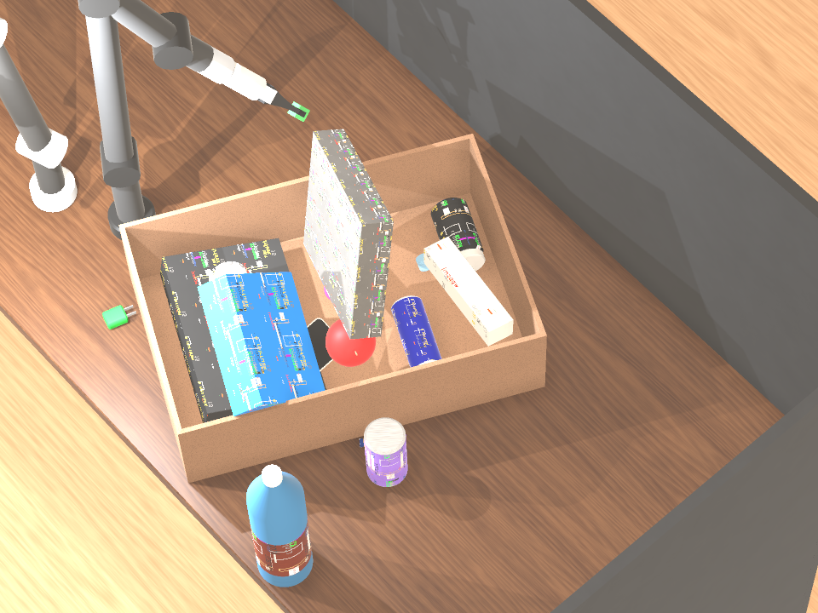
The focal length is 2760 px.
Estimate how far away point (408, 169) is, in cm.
456.3
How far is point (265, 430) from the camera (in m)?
4.345
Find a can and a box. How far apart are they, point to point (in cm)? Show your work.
Can: at (415, 330), depth ≈ 448.7 cm
Box: at (348, 233), depth ≈ 429.1 cm
Difference in the image plane ≈ 18.6 cm
Depth difference = 448.7 - 429.1 = 19.6 cm
Total distance = sqrt(difference in the image plane^2 + depth difference^2) = sqrt(18.6^2 + 19.6^2) = 27.0 cm
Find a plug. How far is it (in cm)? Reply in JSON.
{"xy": [117, 316], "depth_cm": 455.9}
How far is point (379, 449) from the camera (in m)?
4.307
